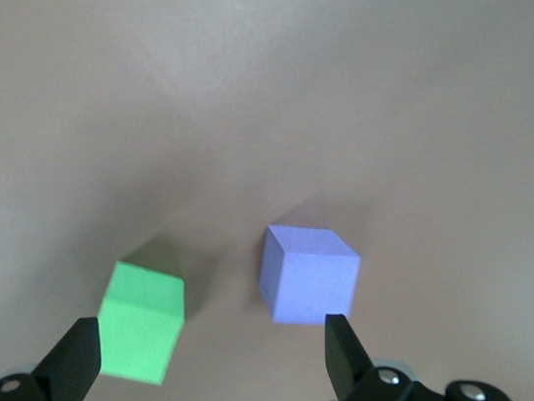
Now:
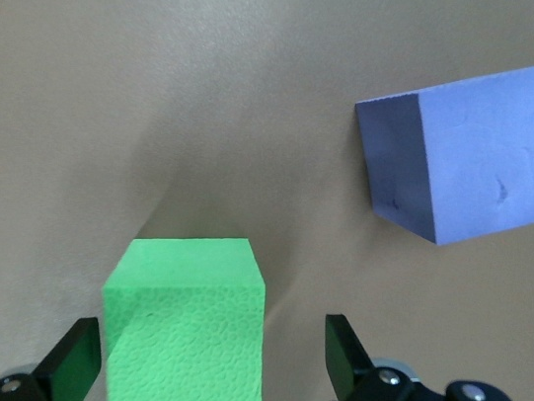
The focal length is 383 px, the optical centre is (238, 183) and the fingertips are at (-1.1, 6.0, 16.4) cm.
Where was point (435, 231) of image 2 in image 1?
[273, 314]
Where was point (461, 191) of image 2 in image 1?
[292, 300]
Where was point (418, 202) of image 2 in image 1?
[271, 297]
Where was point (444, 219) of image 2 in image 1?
[279, 311]
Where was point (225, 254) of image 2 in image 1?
[169, 290]
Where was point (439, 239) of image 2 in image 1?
[275, 319]
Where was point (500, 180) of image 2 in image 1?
[312, 301]
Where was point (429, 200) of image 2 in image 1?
[275, 299]
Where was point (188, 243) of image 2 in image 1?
[149, 275]
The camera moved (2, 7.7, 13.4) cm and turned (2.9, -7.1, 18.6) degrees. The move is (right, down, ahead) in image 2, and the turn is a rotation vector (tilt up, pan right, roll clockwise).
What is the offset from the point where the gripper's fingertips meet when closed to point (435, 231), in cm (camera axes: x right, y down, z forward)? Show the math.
Same point in image 1: (273, 314)
Lens distortion: small
With the camera's turn undone = (273, 314) rotated by (-2.9, 7.1, -18.6) degrees = (367, 313)
Disparity in y = 313 - 231 = 82 px
Pixels from centre = 313 - 183 = 130 px
Depth = (focal length × move down - pixels from centre × move ahead) / disparity = (383 × 7.7 - 130 × 13.4) / 82 = (2949.1 - 1742) / 82 = 1207.1 / 82 = 14.7 cm
Right of the camera = (x - centre x) × depth / focal length = (435 - 238) × 14.7 / 383 = 7.6 cm
Down from the camera = (y - centre y) × depth / focal length = (231 - 183) × 14.7 / 383 = 1.8 cm
From the fingertips = (right, down, depth) - fingertips = (7.6, 1.8, 14.7) - (-1.1, 6.0, 16.4) = (8.7, -4.2, -1.7) cm
Between the fingers? no
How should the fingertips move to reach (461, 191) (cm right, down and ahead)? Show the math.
Same point in image 1: (292, 300)
Lens distortion: small
With the camera's turn undone = (292, 300) rotated by (-2.9, 7.1, -18.6) degrees = (382, 293)
Disparity in y = 293 - 191 = 102 px
Pixels from centre = 293 - 183 = 110 px
Depth = (focal length × move down - pixels from centre × move ahead) / disparity = (383 × 7.7 - 110 × 13.4) / 102 = (2949.1 - 1474) / 102 = 1475.1 / 102 = 14.5 cm
Right of the camera = (x - centre x) × depth / focal length = (461 - 238) × 14.5 / 383 = 8.4 cm
Down from the camera = (y - centre y) × depth / focal length = (191 - 183) × 14.5 / 383 = 0.3 cm
From the fingertips = (right, down, depth) - fingertips = (8.4, 0.3, 14.5) - (-1.1, 6.0, 16.4) = (9.5, -5.7, -1.9) cm
Between the fingers? no
